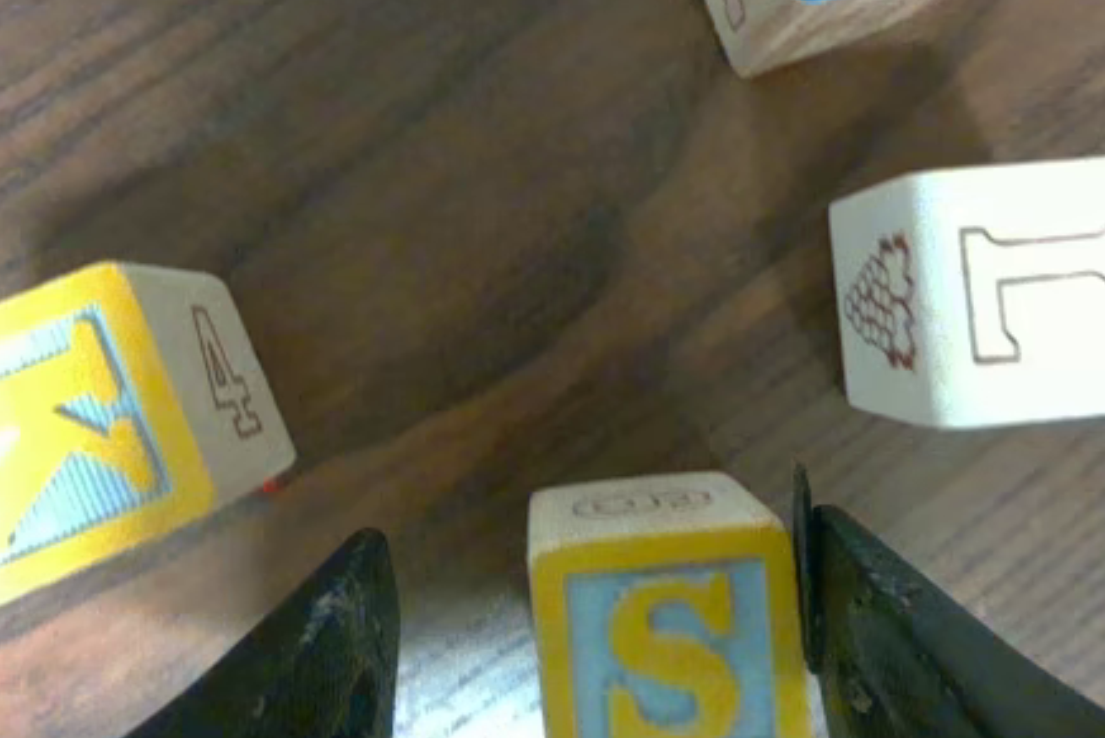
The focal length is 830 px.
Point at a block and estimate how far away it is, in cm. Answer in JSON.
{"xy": [657, 551], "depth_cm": 9.2}
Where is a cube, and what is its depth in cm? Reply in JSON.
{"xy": [1002, 290], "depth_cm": 9.6}
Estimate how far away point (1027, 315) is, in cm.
9.6
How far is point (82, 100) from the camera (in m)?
0.12
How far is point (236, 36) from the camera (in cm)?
12.2
